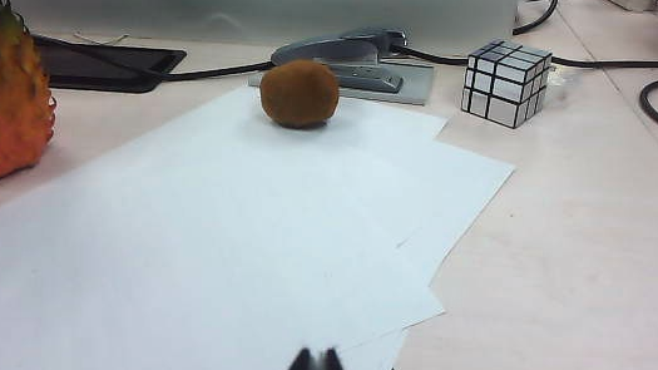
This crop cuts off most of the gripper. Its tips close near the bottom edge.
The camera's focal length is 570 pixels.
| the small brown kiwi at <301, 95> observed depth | 19.0 in |
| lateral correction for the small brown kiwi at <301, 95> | left |
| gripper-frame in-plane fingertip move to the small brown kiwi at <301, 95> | left by 2.2 in, down by 5.6 in |
